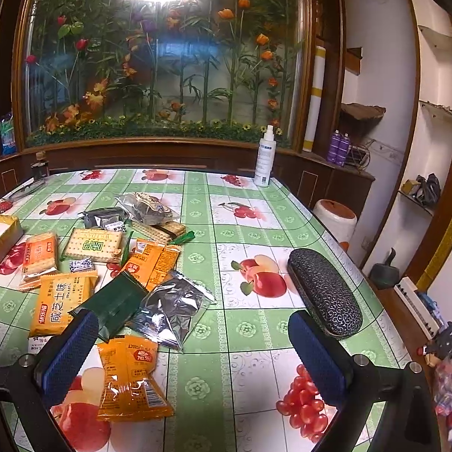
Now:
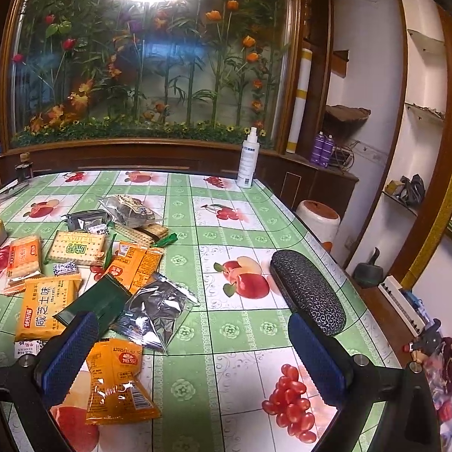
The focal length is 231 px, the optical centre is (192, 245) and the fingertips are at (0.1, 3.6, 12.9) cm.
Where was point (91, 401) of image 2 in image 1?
[104, 398]
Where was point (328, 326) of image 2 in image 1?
[344, 326]
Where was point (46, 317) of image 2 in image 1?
[61, 313]
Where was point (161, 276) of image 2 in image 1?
[178, 273]
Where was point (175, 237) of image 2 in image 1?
[192, 234]
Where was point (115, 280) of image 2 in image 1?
[131, 277]
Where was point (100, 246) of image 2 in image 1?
[117, 243]
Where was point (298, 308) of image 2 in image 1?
[315, 307]
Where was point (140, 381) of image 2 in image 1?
[154, 379]
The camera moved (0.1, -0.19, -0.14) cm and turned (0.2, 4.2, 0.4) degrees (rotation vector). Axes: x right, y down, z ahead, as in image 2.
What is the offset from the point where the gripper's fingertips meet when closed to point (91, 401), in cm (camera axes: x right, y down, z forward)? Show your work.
Match in image 1: (104, 398)
Lens distortion: too large to triangulate
Depth ≈ 15.0 cm
Right of the camera ≈ -8.6 cm
Down from the camera ≈ 13.4 cm
From the fingertips = (right, down, depth) - fingertips = (-8.6, 13.4, 15.0) - (0.1, 3.6, 12.9) = (-8.7, 9.8, 2.1) cm
Would the fingertips close on that exact spot? no
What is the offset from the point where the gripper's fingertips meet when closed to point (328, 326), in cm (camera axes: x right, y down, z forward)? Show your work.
Match in image 1: (344, 326)
Lens distortion: too large to triangulate
Depth ≈ 21.5 cm
Right of the camera ≈ 15.3 cm
Down from the camera ≈ 9.2 cm
From the fingertips = (right, down, depth) - fingertips = (15.3, 9.2, 21.5) - (0.1, 3.6, 12.9) = (15.2, 5.6, 8.6) cm
Would the fingertips close on that exact spot? no
